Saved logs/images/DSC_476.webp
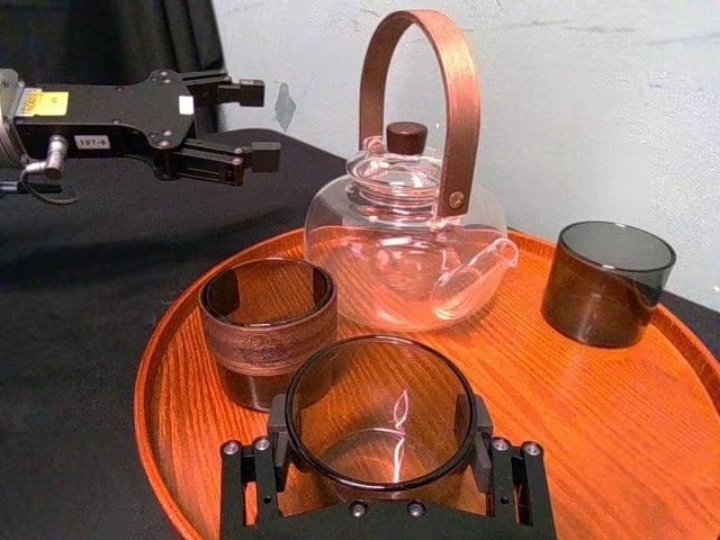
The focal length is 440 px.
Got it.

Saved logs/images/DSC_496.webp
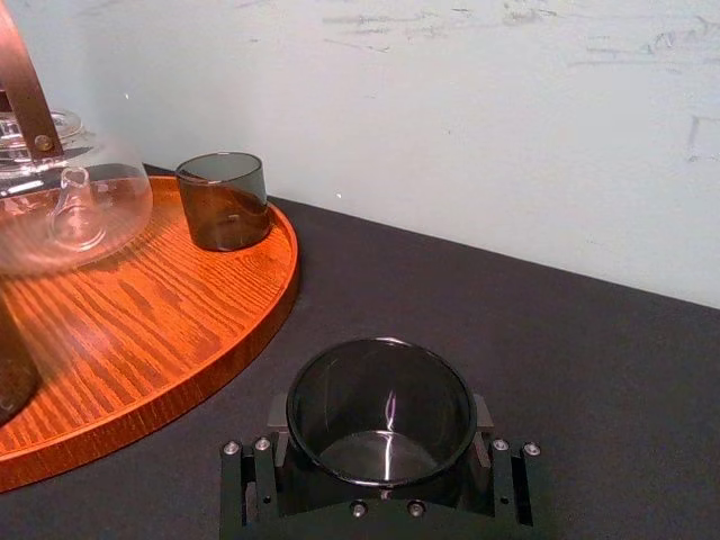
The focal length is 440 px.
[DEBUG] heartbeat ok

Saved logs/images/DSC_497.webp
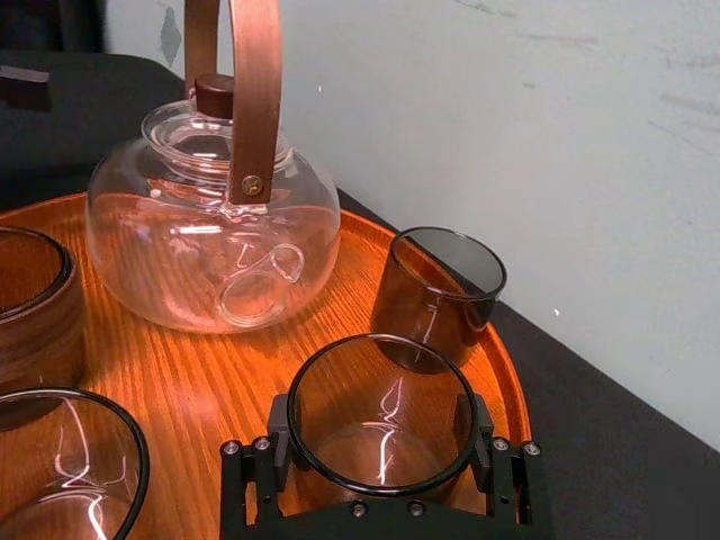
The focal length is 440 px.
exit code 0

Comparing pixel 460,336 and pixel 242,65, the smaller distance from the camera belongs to pixel 242,65.
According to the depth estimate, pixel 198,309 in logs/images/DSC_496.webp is 29.2cm from the camera.
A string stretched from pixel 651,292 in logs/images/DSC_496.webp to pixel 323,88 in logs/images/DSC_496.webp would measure 30.4cm.
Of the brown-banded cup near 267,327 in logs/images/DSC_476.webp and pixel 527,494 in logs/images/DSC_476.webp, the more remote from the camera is the brown-banded cup near 267,327 in logs/images/DSC_476.webp.
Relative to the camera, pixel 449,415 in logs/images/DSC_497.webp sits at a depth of 17.8cm.
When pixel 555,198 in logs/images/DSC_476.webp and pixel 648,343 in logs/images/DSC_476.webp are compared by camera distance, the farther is pixel 555,198 in logs/images/DSC_476.webp.
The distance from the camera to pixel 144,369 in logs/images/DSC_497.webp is 22.3cm.
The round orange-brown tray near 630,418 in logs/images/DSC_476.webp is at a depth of 23.5cm.
